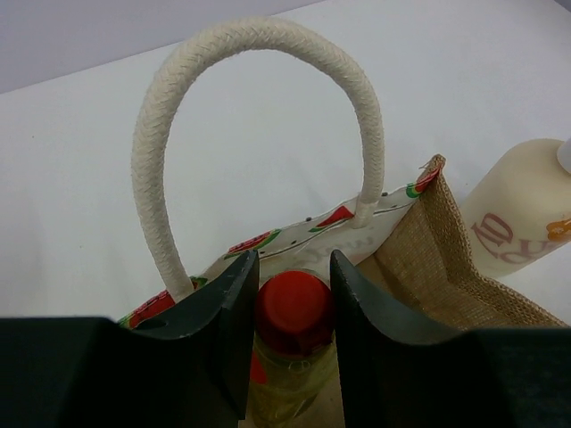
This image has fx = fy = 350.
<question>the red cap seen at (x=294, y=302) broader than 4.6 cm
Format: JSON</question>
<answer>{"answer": false}</answer>
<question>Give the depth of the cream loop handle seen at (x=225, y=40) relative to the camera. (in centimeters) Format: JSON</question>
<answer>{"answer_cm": 9.9}</answer>
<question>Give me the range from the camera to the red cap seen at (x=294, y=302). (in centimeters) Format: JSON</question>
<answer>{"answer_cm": 11.1}</answer>
